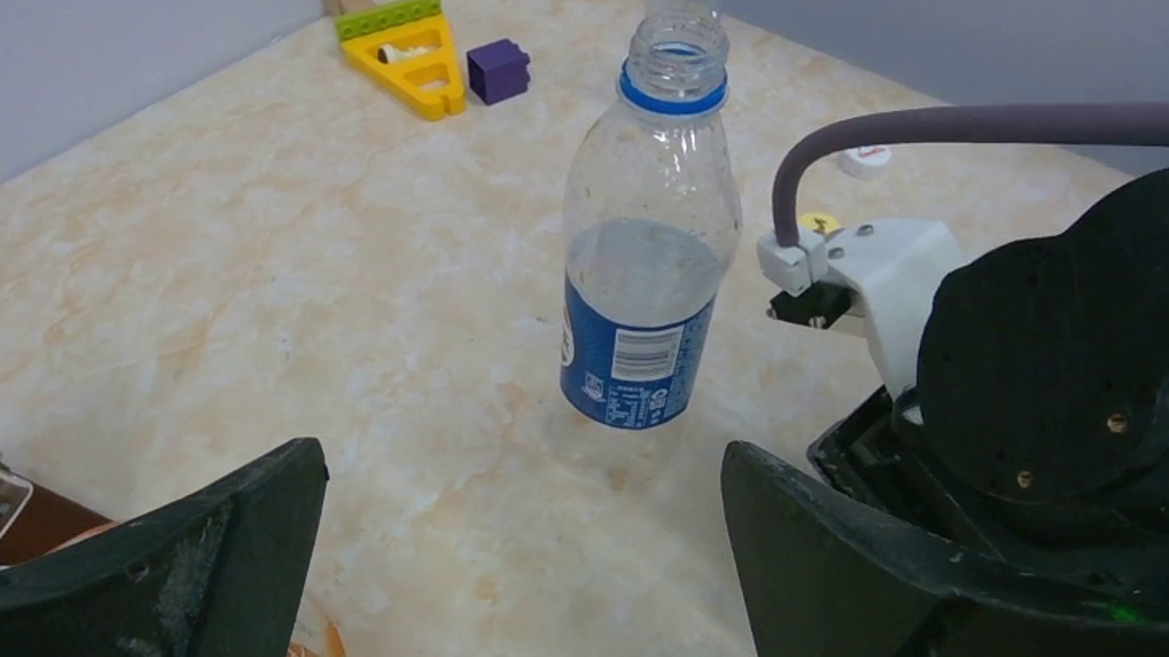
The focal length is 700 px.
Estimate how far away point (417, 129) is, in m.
0.55
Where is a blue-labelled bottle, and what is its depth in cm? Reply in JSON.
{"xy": [650, 203], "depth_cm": 22.1}
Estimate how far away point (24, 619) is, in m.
0.06
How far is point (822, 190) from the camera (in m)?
0.49
